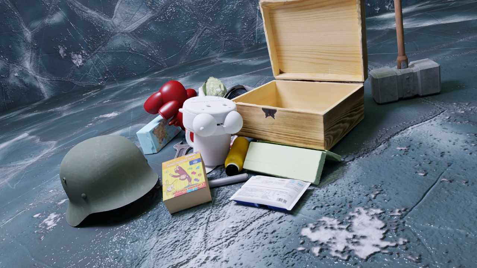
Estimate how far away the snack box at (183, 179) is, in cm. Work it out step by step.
Opposite edges: (175, 158), (191, 207)
Actual span ~ 11.0 cm
Apparent span = sqrt((191 - 175)**2 + (207 - 158)**2) = 52 px
Focal length ~ 340 px
Depth = focal length * actual span / apparent span = 340 * 11.0 / 52 = 71.9 cm
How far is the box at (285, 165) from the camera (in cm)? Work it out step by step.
Opposite edges: (251, 142), (340, 160)
Actual span ~ 19.7 cm
Apparent span = sqrt((340 - 251)**2 + (160 - 142)**2) = 91 px
Depth = focal length * actual span / apparent span = 340 * 19.7 / 91 = 73.6 cm
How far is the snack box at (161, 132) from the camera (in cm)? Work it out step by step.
Opposite edges: (143, 153), (174, 126)
Actual span ~ 13.4 cm
Apparent span = sqrt((174 - 143)**2 + (153 - 126)**2) = 41 px
Depth = focal length * actual span / apparent span = 340 * 13.4 / 41 = 111.1 cm
